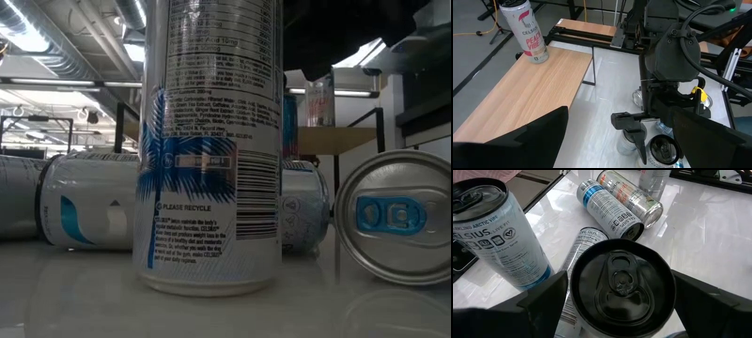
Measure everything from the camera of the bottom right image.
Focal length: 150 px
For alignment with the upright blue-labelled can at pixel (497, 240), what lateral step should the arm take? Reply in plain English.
The side offset from the fingertips to the upright blue-labelled can at pixel (497, 240) works out to 95 mm to the left.

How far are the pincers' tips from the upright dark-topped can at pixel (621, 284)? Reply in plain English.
From the end effector fingertips to the upright dark-topped can at pixel (621, 284) it is 31 mm.

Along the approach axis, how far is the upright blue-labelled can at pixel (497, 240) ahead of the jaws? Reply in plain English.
Depth-wise, along the approach, the upright blue-labelled can at pixel (497, 240) lies in front of the fingers by 21 mm.

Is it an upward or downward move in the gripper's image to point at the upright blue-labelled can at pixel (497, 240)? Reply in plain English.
In my own camera frame, to point at the upright blue-labelled can at pixel (497, 240) I have to go up.

